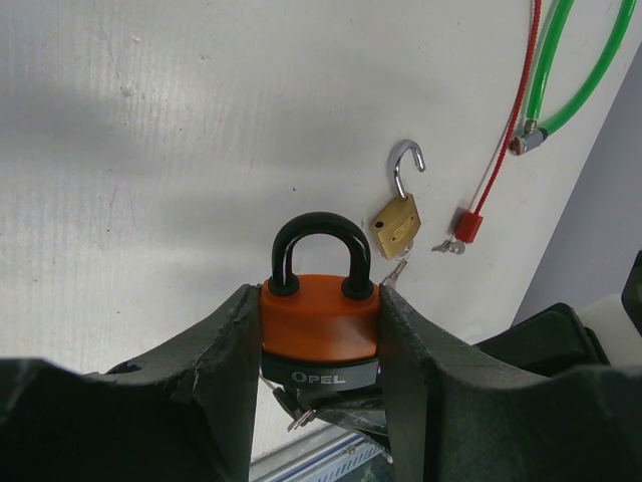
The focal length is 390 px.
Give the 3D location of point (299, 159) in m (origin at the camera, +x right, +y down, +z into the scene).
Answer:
(-0.014, -0.056, 0.257)

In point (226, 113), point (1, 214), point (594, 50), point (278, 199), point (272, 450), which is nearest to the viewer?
point (1, 214)

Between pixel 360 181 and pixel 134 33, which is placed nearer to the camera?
pixel 134 33

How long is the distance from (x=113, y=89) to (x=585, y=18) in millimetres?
484

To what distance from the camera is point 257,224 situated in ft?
0.842

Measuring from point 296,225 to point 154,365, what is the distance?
0.198 feet

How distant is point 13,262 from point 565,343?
25.2 cm

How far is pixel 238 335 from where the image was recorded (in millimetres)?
99

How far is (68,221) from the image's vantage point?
18.5 centimetres

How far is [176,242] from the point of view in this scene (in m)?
0.225

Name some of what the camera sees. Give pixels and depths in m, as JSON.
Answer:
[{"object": "orange padlock", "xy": [319, 323], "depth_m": 0.125}]

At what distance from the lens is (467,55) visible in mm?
322

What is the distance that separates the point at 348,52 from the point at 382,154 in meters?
0.083

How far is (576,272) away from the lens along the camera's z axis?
664mm

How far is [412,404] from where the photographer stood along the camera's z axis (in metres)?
0.084

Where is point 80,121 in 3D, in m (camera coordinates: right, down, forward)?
(-0.106, -0.055, 0.172)

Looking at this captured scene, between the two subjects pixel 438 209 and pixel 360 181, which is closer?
pixel 360 181

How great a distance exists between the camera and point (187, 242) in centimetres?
22.9
